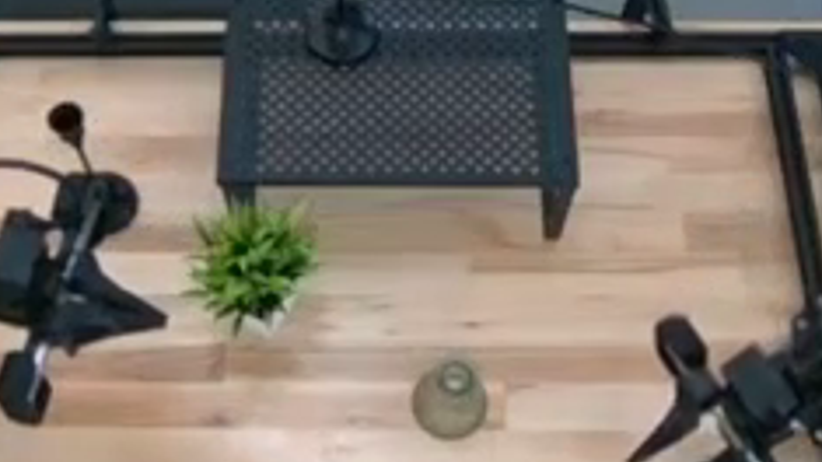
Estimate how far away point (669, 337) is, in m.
0.882
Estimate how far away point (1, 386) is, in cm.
77.4
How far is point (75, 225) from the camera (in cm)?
84.5
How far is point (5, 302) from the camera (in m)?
0.801
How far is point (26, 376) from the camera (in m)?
0.803
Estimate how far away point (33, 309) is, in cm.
80.4
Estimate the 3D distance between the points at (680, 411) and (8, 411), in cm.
50.3
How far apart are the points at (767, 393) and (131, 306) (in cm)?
45.9
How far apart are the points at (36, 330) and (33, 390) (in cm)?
5.9
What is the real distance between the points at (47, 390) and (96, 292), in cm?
8.6
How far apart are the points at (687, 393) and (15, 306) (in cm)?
51.1
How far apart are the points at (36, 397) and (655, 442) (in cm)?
47.3
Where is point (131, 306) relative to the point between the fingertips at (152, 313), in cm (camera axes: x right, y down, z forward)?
-1.5, -0.5, -0.4
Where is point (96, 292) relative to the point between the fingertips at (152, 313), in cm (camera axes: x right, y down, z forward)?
-4.1, -1.5, 0.0
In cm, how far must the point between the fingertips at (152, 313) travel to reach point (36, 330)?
8.2
